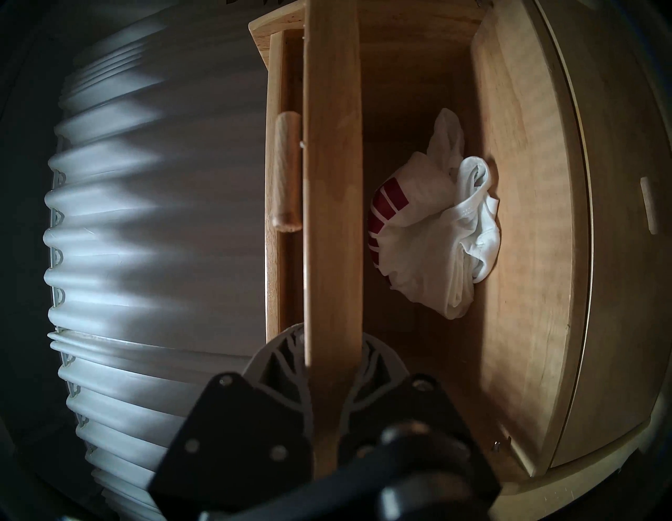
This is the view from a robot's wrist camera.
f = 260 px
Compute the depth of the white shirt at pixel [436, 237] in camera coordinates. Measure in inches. 10.3
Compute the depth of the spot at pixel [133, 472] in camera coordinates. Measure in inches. 47.1
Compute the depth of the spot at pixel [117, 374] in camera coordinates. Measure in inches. 45.1
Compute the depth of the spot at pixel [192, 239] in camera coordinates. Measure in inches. 43.5
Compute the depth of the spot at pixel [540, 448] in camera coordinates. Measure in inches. 5.1
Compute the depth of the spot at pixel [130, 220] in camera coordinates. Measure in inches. 44.9
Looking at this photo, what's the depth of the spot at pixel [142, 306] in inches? 45.0
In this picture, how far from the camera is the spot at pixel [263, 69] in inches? 39.7
